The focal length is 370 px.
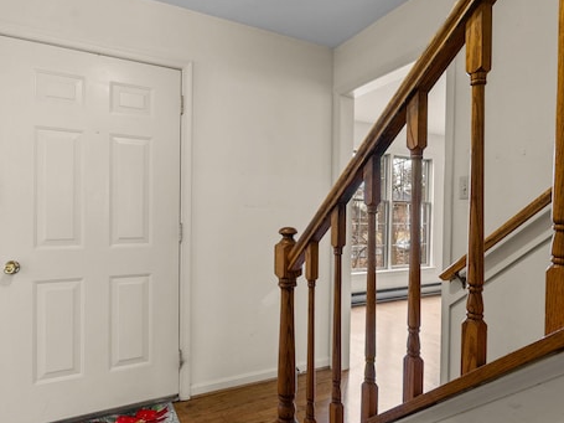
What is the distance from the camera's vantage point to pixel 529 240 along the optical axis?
1547 mm

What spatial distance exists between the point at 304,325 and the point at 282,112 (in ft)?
5.31

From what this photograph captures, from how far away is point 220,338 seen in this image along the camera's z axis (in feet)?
8.35

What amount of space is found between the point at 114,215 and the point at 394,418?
6.41 feet

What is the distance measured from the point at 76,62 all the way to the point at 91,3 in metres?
0.36

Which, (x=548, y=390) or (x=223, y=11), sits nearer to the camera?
(x=548, y=390)

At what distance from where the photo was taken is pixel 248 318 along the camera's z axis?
2643 mm

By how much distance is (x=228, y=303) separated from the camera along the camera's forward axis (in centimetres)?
258

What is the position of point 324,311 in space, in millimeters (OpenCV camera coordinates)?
(337, 801, 2922)

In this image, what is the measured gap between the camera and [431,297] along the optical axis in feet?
18.5

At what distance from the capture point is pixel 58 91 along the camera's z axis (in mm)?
2123

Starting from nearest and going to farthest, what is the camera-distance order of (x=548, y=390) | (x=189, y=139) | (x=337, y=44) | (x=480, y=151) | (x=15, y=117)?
(x=548, y=390) → (x=480, y=151) → (x=15, y=117) → (x=189, y=139) → (x=337, y=44)

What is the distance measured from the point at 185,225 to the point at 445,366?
1728 mm

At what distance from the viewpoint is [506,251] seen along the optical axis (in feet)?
5.36

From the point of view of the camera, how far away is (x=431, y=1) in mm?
2158

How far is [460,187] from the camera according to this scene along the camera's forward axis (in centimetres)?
192

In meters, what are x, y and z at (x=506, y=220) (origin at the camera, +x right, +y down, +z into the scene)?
(1.03, 0.04, 1.69)

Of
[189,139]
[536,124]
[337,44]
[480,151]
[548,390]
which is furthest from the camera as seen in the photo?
[337,44]

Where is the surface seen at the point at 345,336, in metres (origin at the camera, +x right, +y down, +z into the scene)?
(0.50, 1.00, 2.91)

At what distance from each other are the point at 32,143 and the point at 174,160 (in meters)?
0.76

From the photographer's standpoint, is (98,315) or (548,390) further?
(98,315)

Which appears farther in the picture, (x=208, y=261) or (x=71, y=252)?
(x=208, y=261)

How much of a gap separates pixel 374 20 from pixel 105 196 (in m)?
2.10
